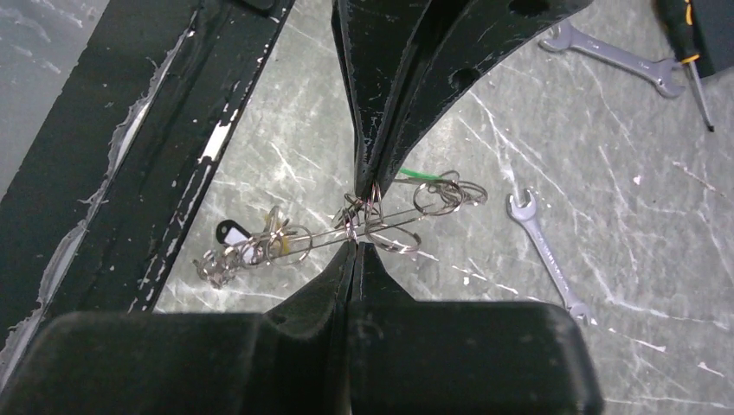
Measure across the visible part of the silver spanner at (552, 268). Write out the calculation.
Actual span ≈ 14.0 cm
Edge pixels: (521, 206), (577, 317)
Span in the image = √((577 - 521)² + (317 - 206)²) = 124 px
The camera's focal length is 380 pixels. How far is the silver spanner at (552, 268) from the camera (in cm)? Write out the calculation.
Distance from the camera = focal length × actual span / span in the image = 380 × 14.0 / 124 = 42.9 cm
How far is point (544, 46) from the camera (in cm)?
41.0
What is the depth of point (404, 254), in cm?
35.6
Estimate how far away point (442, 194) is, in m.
0.37
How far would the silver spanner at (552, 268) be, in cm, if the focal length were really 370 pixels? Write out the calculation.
Distance from the camera = focal length × actual span / span in the image = 370 × 14.0 / 124 = 41.8 cm
